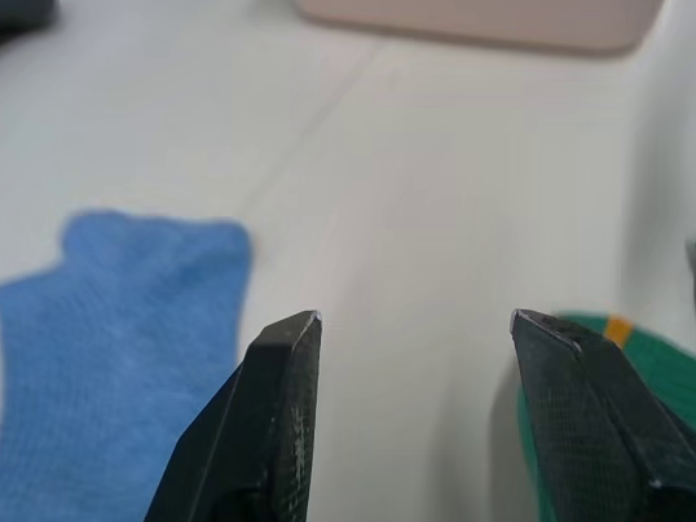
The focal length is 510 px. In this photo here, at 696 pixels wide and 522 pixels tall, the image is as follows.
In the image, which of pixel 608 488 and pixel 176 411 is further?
pixel 176 411

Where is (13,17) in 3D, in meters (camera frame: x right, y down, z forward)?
(-0.222, -0.162, 0.354)

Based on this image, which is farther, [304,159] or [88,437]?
[304,159]

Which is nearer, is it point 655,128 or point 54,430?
point 54,430

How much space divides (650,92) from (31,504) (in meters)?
0.293

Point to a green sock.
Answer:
(663,397)

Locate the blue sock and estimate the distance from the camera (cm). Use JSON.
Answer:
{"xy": [101, 358], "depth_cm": 17.3}

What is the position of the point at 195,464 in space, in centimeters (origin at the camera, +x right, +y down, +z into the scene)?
(-1.8, 2.4, 6.1)

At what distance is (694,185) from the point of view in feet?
0.639

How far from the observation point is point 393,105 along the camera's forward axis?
264mm

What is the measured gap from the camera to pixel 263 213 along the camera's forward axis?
220 mm

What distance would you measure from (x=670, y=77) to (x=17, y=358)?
1.013ft

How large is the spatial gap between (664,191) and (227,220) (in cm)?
17.7

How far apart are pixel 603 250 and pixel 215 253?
0.474 feet

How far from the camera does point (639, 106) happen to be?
23.5 cm

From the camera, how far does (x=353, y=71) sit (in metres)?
0.294

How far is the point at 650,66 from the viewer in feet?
0.839

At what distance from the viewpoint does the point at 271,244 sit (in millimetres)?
207

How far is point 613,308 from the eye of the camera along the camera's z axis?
0.163 meters
